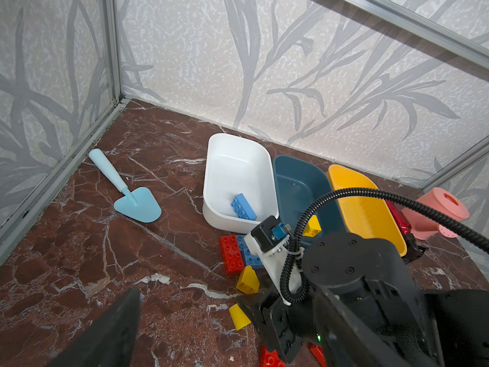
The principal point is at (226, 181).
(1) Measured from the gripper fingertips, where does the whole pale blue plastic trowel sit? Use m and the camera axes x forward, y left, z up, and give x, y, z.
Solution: [0.314, 0.172, 0.008]
